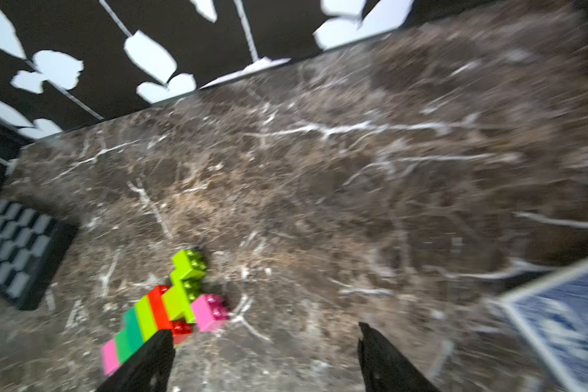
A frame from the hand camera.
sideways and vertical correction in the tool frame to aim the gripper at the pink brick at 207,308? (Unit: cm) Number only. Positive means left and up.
(6.5, -11.7)
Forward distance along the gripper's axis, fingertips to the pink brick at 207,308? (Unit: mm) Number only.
116
